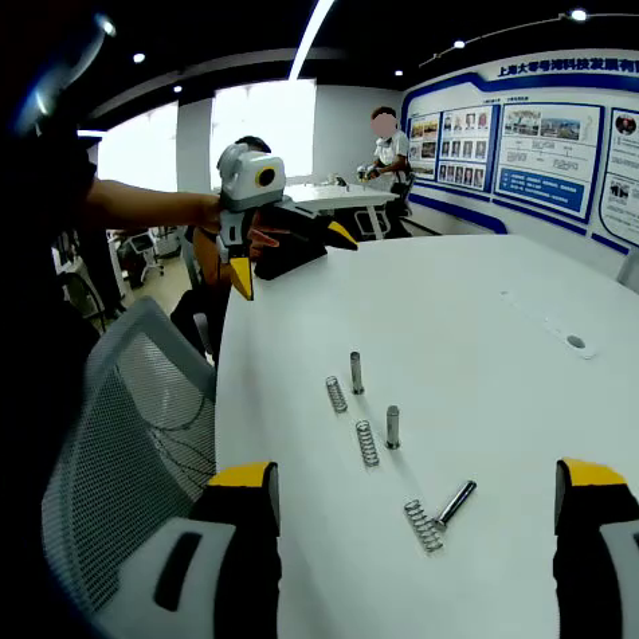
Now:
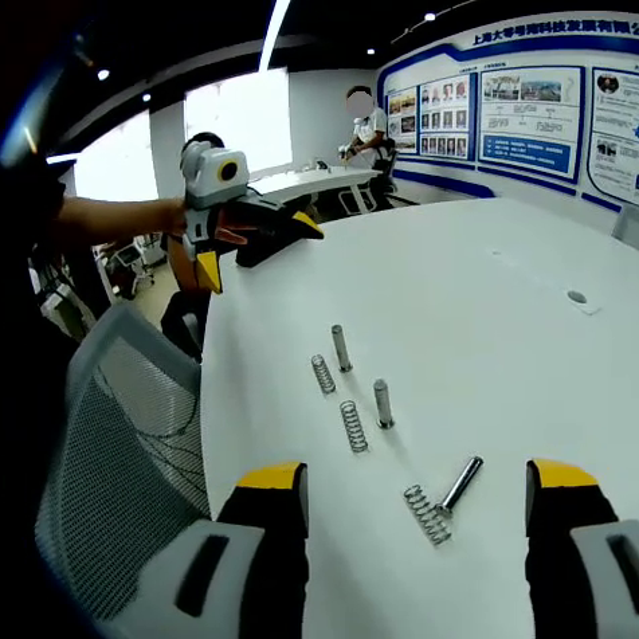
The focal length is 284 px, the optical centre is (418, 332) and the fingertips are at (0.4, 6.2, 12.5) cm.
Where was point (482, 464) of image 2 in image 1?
[475, 488]
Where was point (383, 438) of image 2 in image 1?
[389, 456]
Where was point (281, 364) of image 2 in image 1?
[299, 378]
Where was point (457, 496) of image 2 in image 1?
[451, 512]
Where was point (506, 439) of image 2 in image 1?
[499, 467]
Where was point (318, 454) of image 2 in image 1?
[330, 466]
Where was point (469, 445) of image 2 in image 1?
[465, 469]
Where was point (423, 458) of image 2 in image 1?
[424, 477]
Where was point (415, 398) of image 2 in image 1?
[421, 423]
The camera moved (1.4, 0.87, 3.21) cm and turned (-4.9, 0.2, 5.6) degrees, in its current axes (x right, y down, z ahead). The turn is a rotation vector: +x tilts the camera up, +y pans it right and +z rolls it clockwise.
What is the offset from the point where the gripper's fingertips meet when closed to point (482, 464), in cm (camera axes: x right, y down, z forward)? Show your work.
Same point in image 1: (475, 488)
Lens distortion: too large to triangulate
Estimated depth ~ 22.4 cm
Right of the camera ~ 5.6 cm
Down from the camera ~ 11.6 cm
From the fingertips = (right, down, depth) - fingertips = (5.6, 11.6, 22.4) - (0.4, 6.2, 12.5) = (5.2, 5.4, 9.9) cm
Would closing now pinch that exact spot? no
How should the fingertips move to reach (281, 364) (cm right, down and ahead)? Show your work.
Same point in image 1: (299, 378)
Lens distortion: too large to triangulate
Estimated depth ~ 32.4 cm
Right of the camera ~ -17.2 cm
Down from the camera ~ 4.0 cm
From the fingertips = (right, down, depth) - fingertips = (-17.2, 4.0, 32.4) - (0.4, 6.2, 12.5) = (-17.6, -2.2, 19.9) cm
Would closing now pinch that exact spot? no
